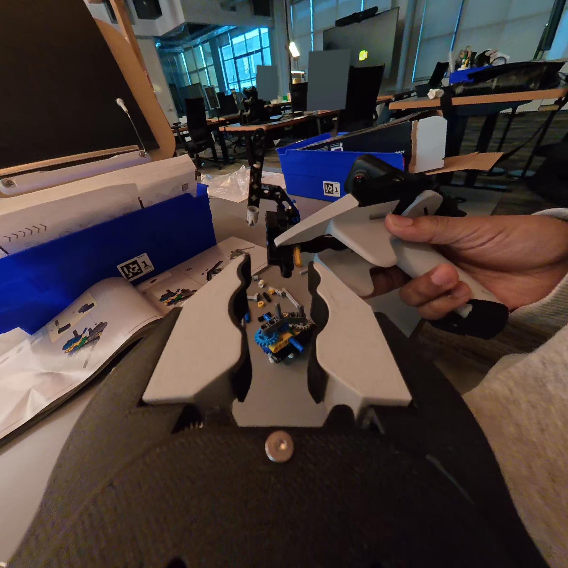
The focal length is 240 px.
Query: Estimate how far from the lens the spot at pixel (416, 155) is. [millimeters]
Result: 409 millimeters
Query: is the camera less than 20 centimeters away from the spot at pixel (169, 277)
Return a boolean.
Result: false
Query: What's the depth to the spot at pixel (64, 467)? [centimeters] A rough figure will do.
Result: 5 centimeters
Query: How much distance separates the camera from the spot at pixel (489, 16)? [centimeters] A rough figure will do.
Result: 427 centimeters
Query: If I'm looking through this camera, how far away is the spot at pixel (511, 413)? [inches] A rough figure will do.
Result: 5 inches
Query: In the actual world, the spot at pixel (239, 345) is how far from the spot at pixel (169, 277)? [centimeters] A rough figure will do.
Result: 32 centimeters
